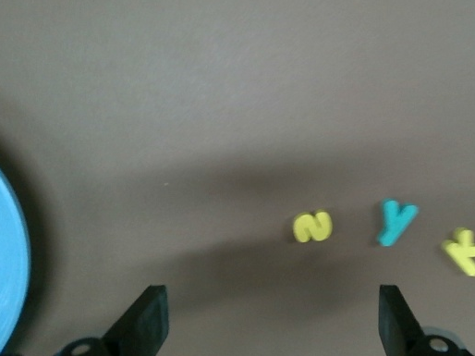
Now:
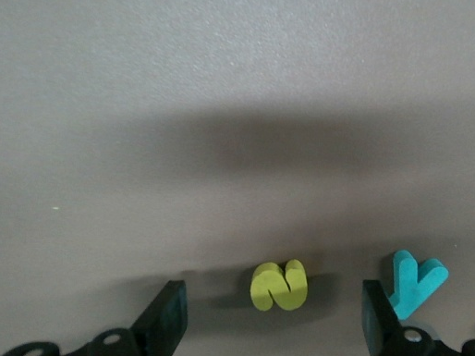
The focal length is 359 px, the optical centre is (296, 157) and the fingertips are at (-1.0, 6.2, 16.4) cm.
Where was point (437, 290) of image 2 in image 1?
[411, 220]
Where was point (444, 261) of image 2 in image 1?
[414, 203]
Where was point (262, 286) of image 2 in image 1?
[301, 226]
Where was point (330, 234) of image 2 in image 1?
[342, 189]
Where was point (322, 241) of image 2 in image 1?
[338, 195]
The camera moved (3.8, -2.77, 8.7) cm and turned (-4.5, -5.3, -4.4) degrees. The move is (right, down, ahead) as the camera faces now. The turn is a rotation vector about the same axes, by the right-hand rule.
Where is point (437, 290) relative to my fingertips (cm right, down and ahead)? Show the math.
Match in image 1: (411, 220)
Lens distortion: small
Without the rotation = (411, 220) rotated by (4.5, 5.3, 4.4) degrees = (443, 203)
Disparity in y = 203 − 290 = -87 px
Pixels from centre = 203 − 157 = 46 px
Depth = (focal length × move down − pixels from centre × move ahead) ÷ disparity = (359 × (-2.77) − 46 × 8.7) ÷ (-87) = (-994.43 − 400.2) ÷ (-87) = -1394.63 ÷ (-87) = 16.0 cm
Right of the camera = (x − centre x) × depth ÷ focal length = (437 − 296) × 16.0 ÷ 359 = 6.3 cm
Down from the camera = (y − centre y) × depth ÷ focal length = (290 − 157) × 16.0 ÷ 359 = 5.9 cm
Offset = (right, down, depth) − fingertips = (6.3, 5.9, 16.0) − (-1.0, 6.2, 16.4) = (7.3, -0.3, -0.4) cm
Would the fingertips close on that exact spot? no
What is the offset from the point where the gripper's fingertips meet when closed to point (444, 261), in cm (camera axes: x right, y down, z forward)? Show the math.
Match in image 1: (414, 203)
Lens distortion: small
Without the rotation = (414, 203) rotated by (4.5, 5.3, 4.4) degrees = (448, 186)
Disparity in y = 186 − 261 = -75 px
Pixels from centre = 186 − 157 = 29 px
Depth = (focal length × move down − pixels from centre × move ahead) ÷ disparity = (359 × (-2.77) − 29 × 8.7) ÷ (-75) = (-994.43 − 252.3) ÷ (-75) = -1246.73 ÷ (-75) = 16.6 cm
Right of the camera = (x − centre x) × depth ÷ focal length = (444 − 296) × 16.6 ÷ 359 = 6.8 cm
Down from the camera = (y − centre y) × depth ÷ focal length = (261 − 157) × 16.6 ÷ 359 = 4.8 cm
Offset = (right, down, depth) − fingertips = (6.8, 4.8, 16.6) − (-1.0, 6.2, 16.4) = (7.8, -1.4, 0.2) cm
Would the fingertips close on that exact spot? no
